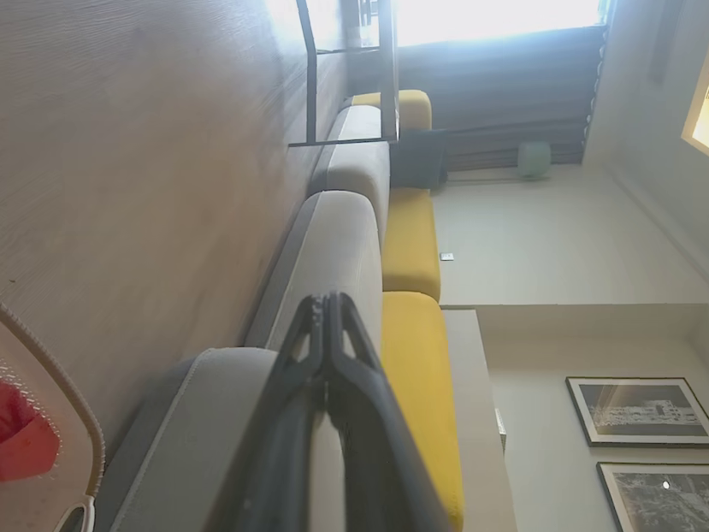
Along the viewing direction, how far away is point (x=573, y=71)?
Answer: 356 cm
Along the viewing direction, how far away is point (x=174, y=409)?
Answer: 66 cm
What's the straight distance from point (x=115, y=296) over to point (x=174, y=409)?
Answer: 22 cm
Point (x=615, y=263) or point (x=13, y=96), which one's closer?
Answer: point (x=13, y=96)
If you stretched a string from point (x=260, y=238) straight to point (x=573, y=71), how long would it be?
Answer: 347 cm
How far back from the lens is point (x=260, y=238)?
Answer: 138 cm
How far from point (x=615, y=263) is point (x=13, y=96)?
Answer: 333 cm
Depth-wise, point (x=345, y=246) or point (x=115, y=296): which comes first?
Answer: point (x=115, y=296)
